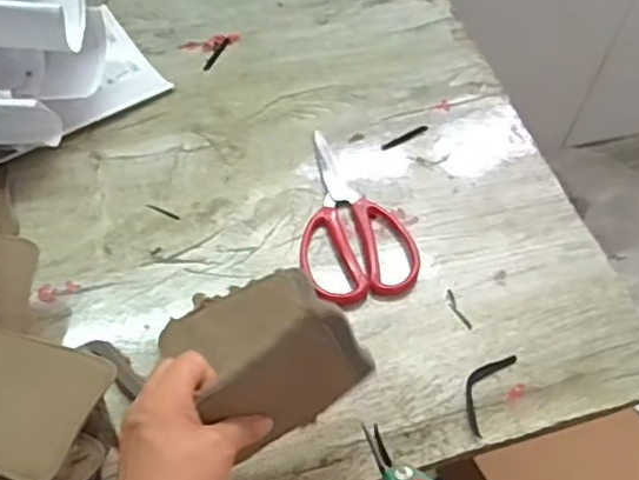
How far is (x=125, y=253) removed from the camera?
1.937 feet

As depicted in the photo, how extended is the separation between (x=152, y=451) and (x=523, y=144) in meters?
0.483

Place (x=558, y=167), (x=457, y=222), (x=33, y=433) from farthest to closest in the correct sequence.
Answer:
1. (x=558, y=167)
2. (x=457, y=222)
3. (x=33, y=433)

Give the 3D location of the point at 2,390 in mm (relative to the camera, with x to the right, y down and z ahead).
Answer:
(-192, 92, 419)

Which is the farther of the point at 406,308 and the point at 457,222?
the point at 457,222

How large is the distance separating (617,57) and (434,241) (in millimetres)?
768

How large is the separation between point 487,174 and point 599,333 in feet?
0.607

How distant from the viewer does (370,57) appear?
29.85 inches

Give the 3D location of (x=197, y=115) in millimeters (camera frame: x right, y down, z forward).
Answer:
(-122, -123, 695)

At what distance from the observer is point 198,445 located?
0.372 meters

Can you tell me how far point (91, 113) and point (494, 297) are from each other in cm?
42.5

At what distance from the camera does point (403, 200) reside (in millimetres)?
638

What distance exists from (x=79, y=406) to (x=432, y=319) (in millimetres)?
282

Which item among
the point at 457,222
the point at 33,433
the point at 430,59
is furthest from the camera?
the point at 430,59

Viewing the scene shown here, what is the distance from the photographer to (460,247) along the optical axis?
0.607m

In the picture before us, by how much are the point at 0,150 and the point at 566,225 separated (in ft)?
1.671

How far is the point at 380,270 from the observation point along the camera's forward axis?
1.917ft

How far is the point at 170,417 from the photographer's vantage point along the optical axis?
0.379m

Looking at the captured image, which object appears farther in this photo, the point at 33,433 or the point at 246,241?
the point at 246,241

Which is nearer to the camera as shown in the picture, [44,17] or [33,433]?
[33,433]

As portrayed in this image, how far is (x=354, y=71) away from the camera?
2.441 ft

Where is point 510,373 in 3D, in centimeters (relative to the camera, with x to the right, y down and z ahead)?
(15.0, 10.5, 53.7)

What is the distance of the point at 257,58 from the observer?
0.746 m
